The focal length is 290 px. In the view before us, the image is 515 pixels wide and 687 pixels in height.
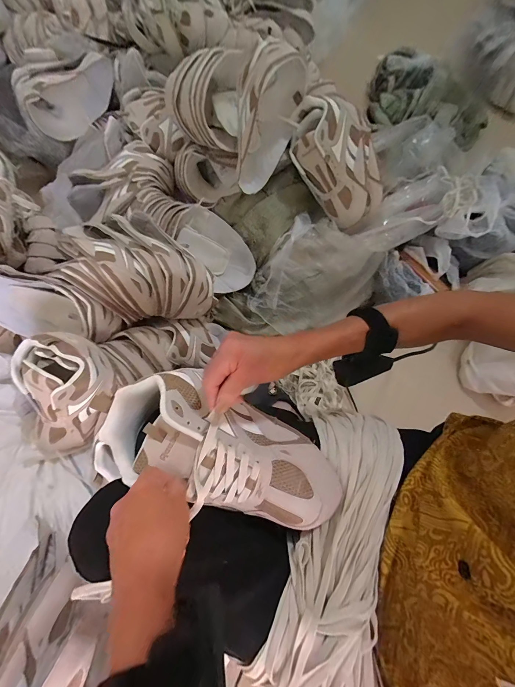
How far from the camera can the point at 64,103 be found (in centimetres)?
75.8

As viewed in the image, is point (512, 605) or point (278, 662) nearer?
point (512, 605)

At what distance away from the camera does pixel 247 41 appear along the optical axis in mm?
756

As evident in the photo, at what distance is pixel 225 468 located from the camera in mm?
304

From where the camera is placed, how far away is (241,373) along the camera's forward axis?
0.28m

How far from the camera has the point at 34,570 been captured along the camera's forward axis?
0.46 metres

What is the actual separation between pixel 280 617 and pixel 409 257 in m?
0.79

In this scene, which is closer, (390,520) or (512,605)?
(512,605)

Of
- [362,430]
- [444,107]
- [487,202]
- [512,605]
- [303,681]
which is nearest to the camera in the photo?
[512,605]

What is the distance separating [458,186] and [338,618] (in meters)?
0.88

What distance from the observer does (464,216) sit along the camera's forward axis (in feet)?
2.31

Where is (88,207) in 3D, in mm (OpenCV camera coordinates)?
(-435, -350, 738)

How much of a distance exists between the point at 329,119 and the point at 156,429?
0.66 metres

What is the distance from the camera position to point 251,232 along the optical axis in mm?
725

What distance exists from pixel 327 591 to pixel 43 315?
708 millimetres

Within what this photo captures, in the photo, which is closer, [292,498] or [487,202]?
[292,498]

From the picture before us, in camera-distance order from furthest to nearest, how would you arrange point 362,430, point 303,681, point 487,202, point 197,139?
point 487,202 > point 197,139 > point 362,430 > point 303,681

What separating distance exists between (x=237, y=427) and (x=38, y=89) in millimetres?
881

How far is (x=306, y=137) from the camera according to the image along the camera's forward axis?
61.6cm

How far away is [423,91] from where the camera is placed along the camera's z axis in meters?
0.88

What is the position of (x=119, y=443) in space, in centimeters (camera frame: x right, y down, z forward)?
(-15.8, 11.5, 33.0)

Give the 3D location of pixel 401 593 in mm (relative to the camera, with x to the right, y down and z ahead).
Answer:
(146, 252, 290)

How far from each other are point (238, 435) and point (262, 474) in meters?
0.05
